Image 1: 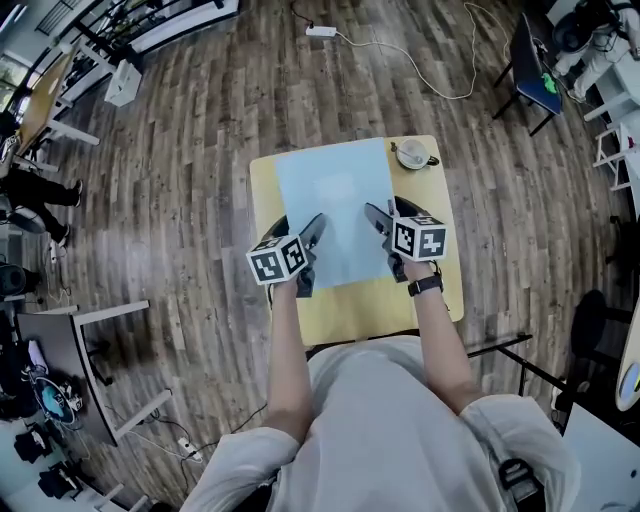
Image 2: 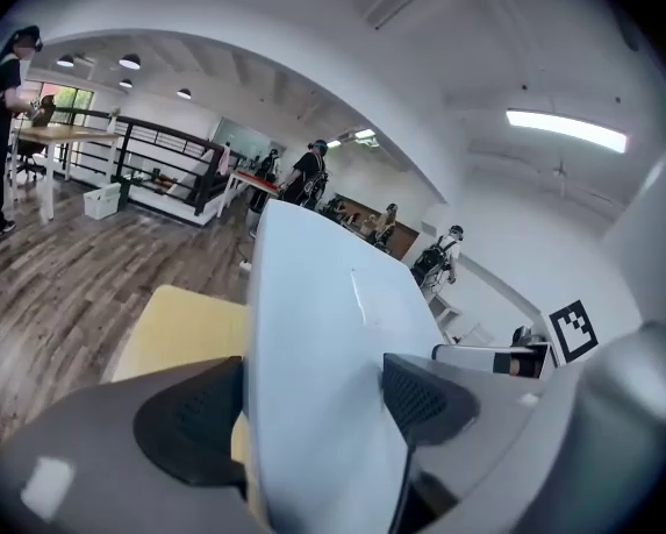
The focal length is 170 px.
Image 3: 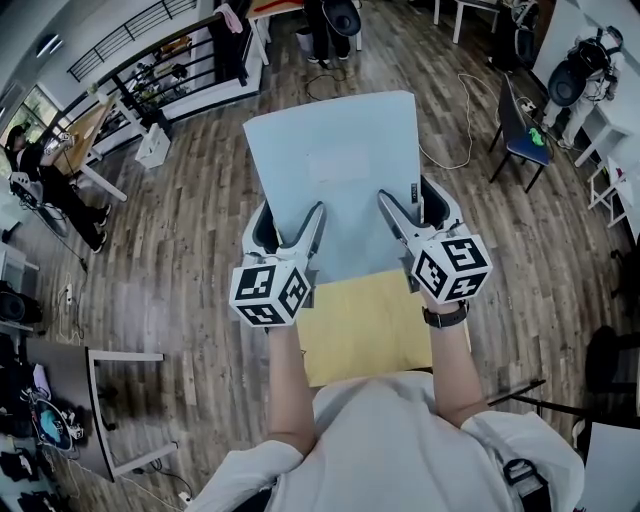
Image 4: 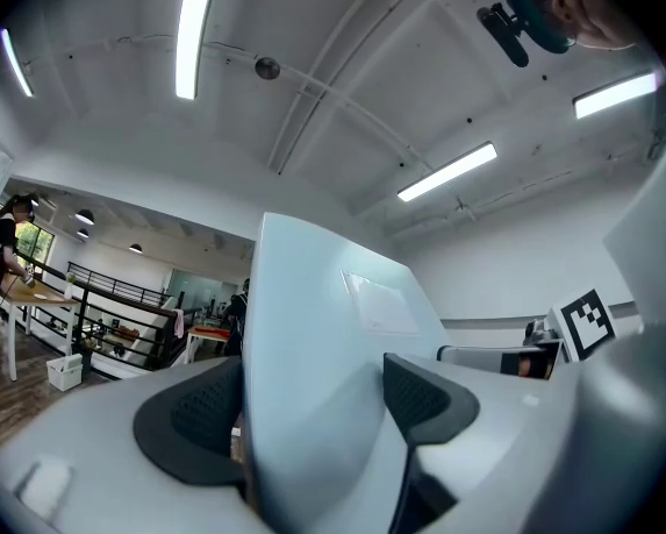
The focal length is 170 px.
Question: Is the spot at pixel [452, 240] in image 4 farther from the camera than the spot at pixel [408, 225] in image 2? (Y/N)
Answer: N

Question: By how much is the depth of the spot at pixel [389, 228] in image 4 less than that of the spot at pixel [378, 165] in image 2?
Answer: 1.71 metres

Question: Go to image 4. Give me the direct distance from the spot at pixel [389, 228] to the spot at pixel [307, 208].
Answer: 2.00 metres

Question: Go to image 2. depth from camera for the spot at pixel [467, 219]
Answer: 2.80 metres

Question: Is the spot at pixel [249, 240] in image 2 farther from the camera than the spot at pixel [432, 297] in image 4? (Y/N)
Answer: N

